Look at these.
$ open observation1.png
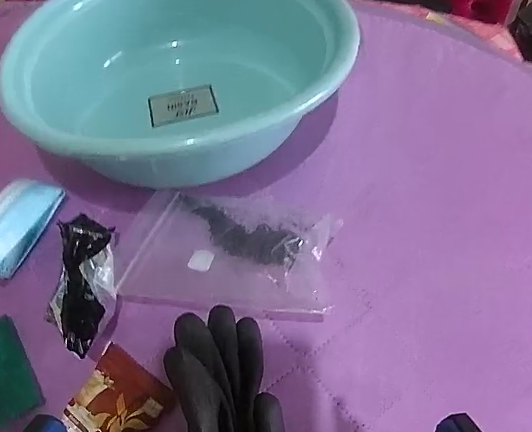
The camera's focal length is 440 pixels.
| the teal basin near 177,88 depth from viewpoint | 39cm. |
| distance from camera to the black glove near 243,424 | 21cm. |
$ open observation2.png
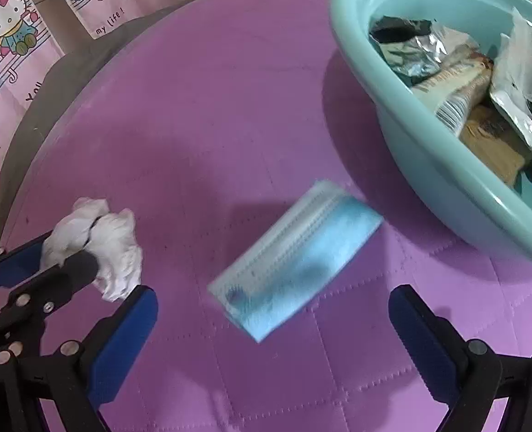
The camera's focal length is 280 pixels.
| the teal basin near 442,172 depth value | 7cm. |
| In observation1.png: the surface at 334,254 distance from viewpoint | 30cm. |
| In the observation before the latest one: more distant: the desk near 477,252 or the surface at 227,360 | The desk near 477,252. |
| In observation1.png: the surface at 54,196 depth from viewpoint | 31cm. |
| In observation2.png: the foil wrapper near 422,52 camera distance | 13cm. |
